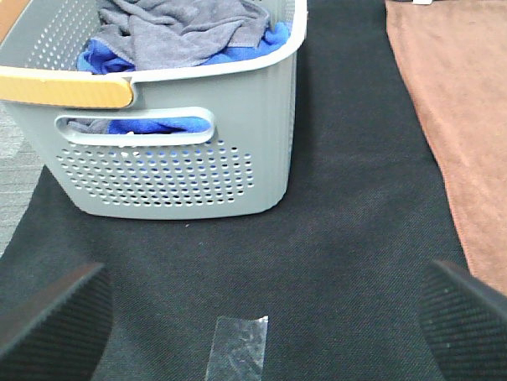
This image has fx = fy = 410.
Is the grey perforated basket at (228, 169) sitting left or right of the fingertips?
left
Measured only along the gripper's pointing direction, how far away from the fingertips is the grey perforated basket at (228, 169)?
approx. 24.4 centimeters
